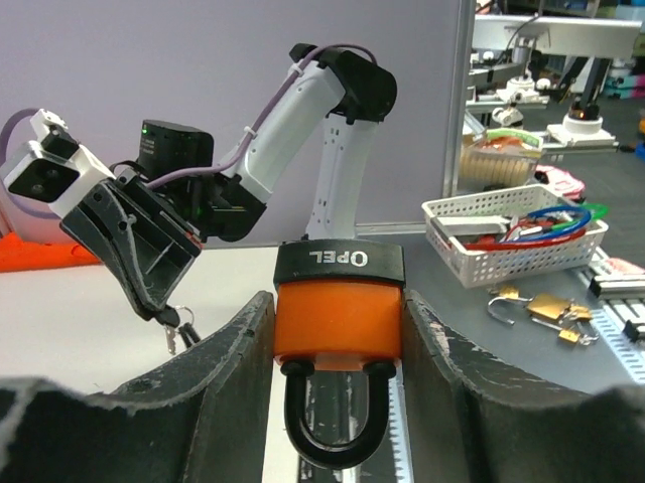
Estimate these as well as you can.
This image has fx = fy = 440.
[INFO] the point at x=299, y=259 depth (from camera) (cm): 15.0
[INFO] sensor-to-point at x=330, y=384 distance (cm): 62.2
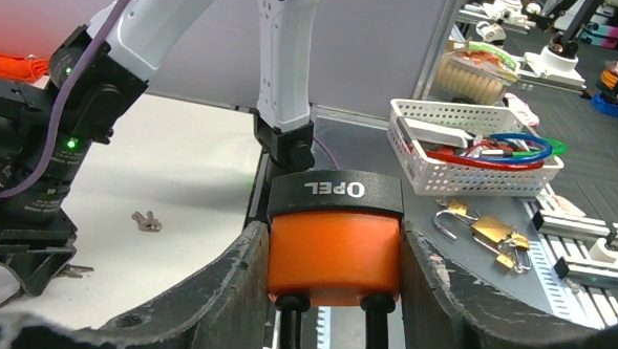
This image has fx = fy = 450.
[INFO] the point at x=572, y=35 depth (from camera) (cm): 130.4
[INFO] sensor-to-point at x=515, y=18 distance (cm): 130.3
